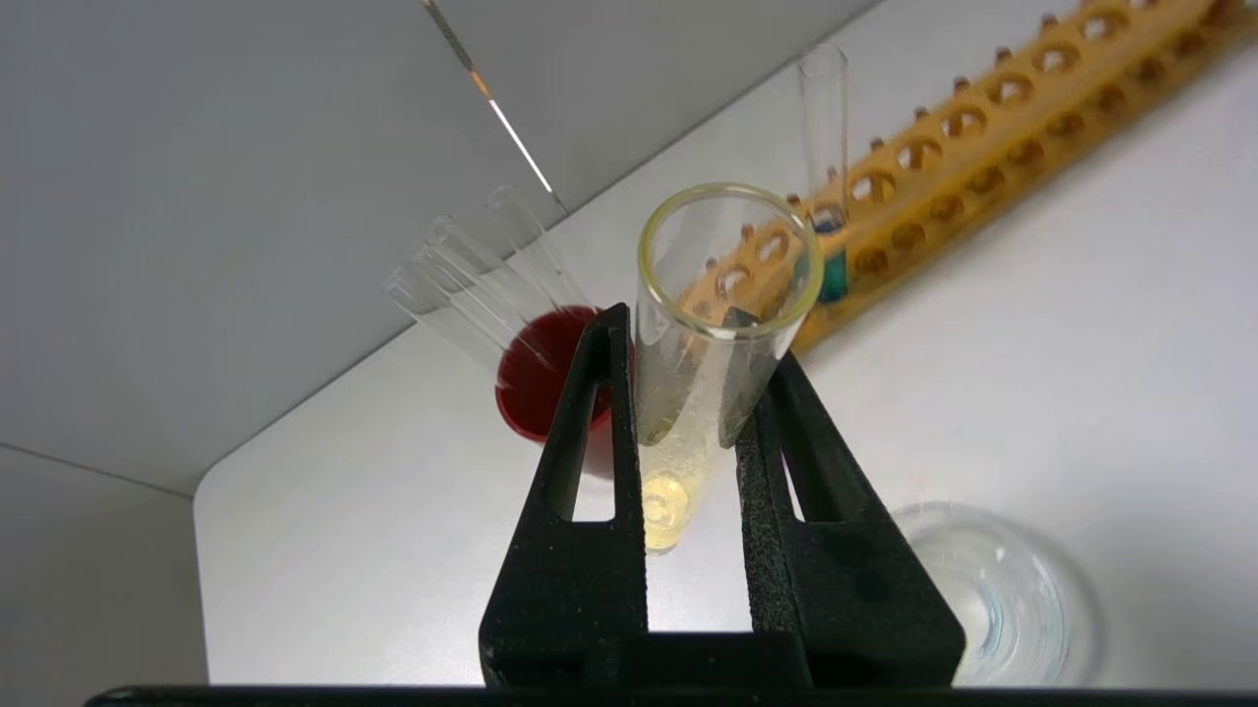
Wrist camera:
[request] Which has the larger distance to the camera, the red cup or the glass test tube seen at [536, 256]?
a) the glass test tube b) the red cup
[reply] a) the glass test tube
